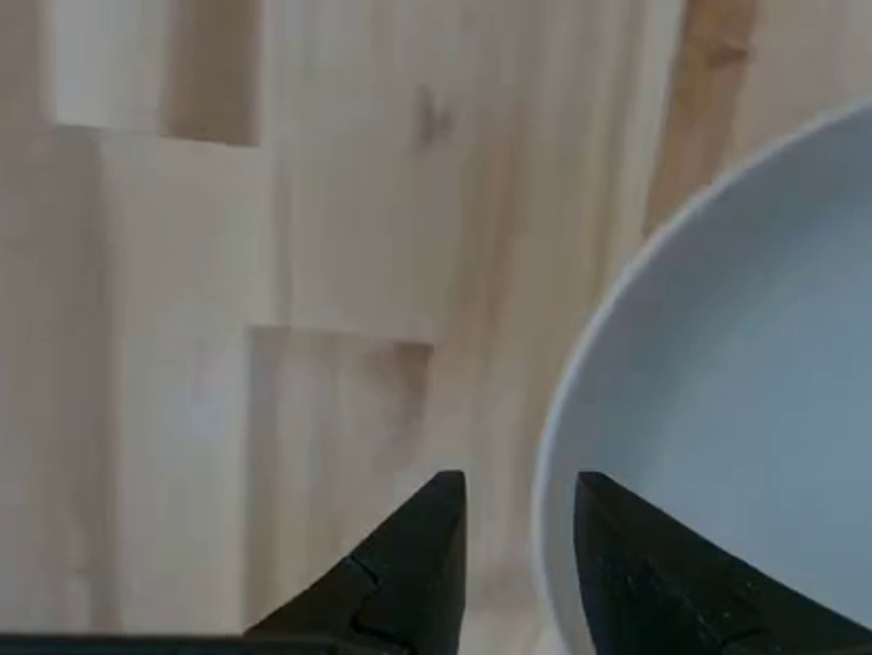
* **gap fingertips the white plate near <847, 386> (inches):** 4.2
